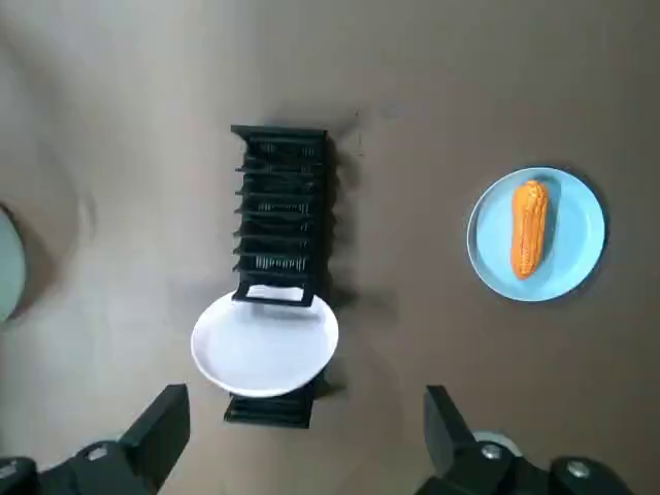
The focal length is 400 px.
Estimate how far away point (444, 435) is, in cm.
11.0
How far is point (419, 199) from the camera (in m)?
0.563
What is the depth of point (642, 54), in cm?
51.7
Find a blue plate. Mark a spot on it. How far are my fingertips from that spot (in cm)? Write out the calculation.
Where the fingertips would meet: at (309, 389), depth: about 15.6 cm
Blue plate: at (573, 244), depth: about 55.6 cm
Forward = object depth - fingertip depth = 55.6 - 15.6 = 40.0 cm
Right of the fingertips: about 34.9 cm
Down from the fingertips: about -6.1 cm
Total distance = sqrt(forward^2 + right^2 + down^2) = sqrt(40.0^2 + 34.9^2 + (-6.1)^2) = 53.4 cm
